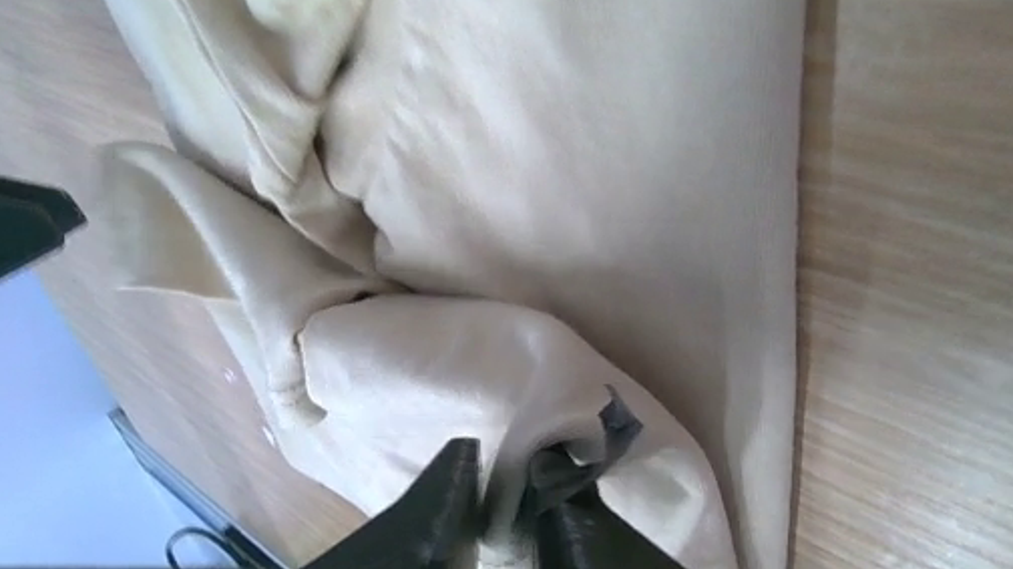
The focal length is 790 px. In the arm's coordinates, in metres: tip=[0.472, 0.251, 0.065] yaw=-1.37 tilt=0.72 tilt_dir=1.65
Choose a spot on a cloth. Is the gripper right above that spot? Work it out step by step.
Cloth: at (499, 99)
Spot straight below the gripper: (586, 371)
Error right in the picture ~ -0.034 m
Error up in the picture ~ 0.045 m
Picture right, in the arm's axes = (cos(yaw), sin(yaw)) = (cos(-1.37), sin(-1.37)) = (0.199, -0.980)
Picture up, in the arm's axes = (-sin(yaw), cos(yaw)) = (0.980, 0.199)
Move = error right * picture right + error up * picture up = -0.034 * (0.199, -0.980) + 0.045 * (0.980, 0.199) = (0.037, 0.042) m
New position = tip + move = (0.472, 0.251) + (0.037, 0.042) = (0.509, 0.293) m
Length of the move = sqrt(0.037**2 + 0.042**2) = 0.056 m
Lined up (within 0.02 m)? 0.056 >= 0.02, so no
